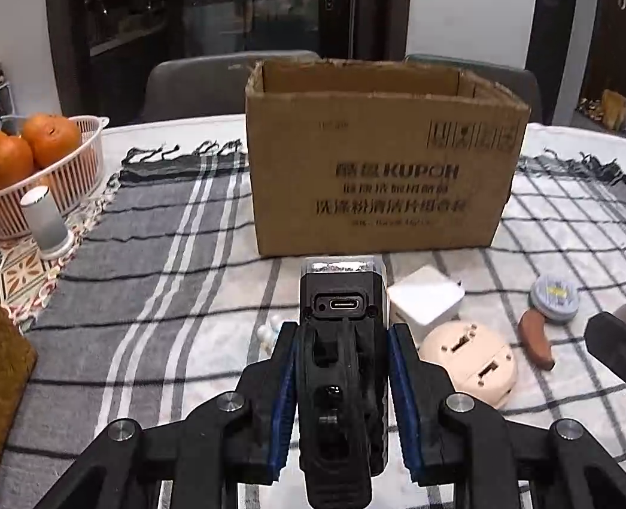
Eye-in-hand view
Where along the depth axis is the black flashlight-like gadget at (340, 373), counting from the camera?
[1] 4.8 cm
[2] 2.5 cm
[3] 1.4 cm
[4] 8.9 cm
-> 4
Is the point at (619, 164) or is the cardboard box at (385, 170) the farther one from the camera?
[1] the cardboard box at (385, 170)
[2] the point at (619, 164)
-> 2
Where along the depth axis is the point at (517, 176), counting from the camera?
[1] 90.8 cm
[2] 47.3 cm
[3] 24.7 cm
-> 2
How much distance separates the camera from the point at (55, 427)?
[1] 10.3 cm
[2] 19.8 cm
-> 2
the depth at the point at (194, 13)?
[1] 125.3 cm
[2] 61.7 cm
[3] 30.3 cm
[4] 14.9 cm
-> 1
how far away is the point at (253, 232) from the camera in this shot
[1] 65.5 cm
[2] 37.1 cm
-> 2
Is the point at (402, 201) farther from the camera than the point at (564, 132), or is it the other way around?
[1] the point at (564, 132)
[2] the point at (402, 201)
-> 1
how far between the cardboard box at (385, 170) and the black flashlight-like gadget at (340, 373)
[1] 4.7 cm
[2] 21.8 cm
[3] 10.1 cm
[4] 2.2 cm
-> 2
